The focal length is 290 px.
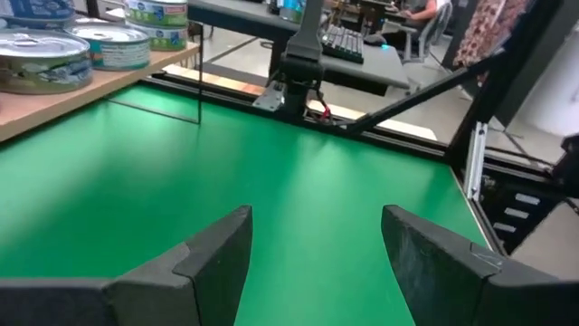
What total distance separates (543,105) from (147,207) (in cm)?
432.3

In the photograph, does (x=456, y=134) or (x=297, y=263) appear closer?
(x=297, y=263)

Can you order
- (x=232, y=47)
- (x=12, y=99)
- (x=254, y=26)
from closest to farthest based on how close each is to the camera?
(x=12, y=99) → (x=254, y=26) → (x=232, y=47)

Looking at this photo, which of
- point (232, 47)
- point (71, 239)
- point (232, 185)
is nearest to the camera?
point (71, 239)

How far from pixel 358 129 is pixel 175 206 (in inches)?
15.49

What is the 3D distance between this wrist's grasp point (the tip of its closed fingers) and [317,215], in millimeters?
309

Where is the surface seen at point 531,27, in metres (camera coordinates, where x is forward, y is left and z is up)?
(0.461, -0.381, 0.219)

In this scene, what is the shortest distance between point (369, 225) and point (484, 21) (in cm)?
450.6

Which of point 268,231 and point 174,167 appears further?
point 174,167

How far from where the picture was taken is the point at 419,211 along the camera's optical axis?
0.46 meters

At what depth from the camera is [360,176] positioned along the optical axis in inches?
20.34

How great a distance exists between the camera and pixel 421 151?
614 millimetres

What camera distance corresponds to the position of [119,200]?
0.37 metres

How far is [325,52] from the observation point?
92.3cm

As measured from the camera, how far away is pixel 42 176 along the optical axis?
1.237 ft

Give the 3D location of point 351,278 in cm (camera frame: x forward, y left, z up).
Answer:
(33.5, -6.8, -12.9)

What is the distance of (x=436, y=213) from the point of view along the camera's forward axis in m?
0.47

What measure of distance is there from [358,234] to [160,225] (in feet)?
0.83

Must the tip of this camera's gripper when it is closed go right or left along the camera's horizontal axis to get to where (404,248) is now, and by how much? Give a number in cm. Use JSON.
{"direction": "right", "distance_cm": 2.4}

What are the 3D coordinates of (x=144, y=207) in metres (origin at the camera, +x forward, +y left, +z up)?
(0.365, 0.185, -0.053)

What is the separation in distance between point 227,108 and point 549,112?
4069 millimetres

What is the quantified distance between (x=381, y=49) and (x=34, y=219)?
1215mm

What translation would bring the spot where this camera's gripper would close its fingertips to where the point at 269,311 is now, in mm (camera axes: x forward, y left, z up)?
(177, 33, -123)

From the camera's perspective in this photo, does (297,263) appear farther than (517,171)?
No

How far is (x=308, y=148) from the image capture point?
56.1 cm

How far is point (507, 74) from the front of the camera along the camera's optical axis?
506mm

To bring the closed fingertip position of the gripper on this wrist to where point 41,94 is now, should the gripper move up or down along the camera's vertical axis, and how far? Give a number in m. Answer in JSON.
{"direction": "up", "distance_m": 0.081}
